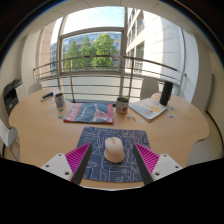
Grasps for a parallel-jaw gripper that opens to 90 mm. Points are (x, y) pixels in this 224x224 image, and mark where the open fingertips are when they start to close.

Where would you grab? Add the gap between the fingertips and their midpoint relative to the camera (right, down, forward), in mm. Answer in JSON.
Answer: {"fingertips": [[101, 153], [124, 148]], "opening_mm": 90, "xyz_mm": [5, 147, 301]}

